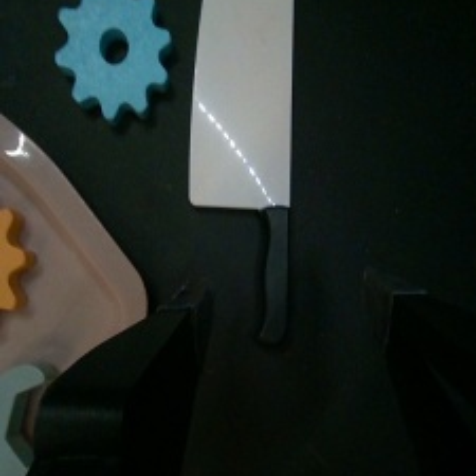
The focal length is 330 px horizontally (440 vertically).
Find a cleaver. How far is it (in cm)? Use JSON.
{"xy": [240, 98], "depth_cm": 19.5}
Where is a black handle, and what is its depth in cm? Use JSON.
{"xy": [271, 278], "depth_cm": 18.5}
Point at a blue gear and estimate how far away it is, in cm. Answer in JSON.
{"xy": [119, 45], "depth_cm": 18.8}
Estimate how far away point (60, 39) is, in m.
0.185
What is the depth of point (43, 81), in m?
0.183
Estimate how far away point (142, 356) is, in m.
0.085
